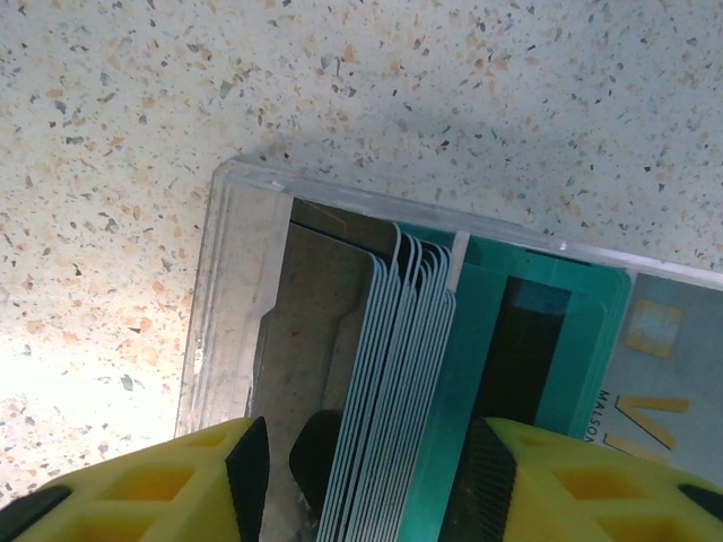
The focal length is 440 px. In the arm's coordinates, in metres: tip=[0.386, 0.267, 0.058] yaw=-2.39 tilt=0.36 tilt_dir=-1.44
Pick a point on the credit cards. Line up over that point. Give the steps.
Credit cards: pixel (395, 373)
Spot straight below the gripper: (369, 439)
Gap right in the image: about 0.004 m
Gap up in the image: about 0.016 m
Image right, in the arm's axes = (cos(yaw), sin(yaw)) = (cos(-2.39), sin(-2.39)) = (-0.731, -0.683)
Image up, in the arm's axes = (-sin(yaw), cos(yaw)) = (0.683, -0.731)
Move = gap right * image right + gap up * image up = 0.004 * (-0.731, -0.683) + 0.016 * (0.683, -0.731) = (0.008, -0.014) m
New position = tip + move = (0.386, 0.267) + (0.008, -0.014) = (0.394, 0.253) m
Length of the move = sqrt(0.008^2 + (-0.014)^2) = 0.016 m
Already lined up (within 0.02 m)? 0.016 < 0.02, so yes
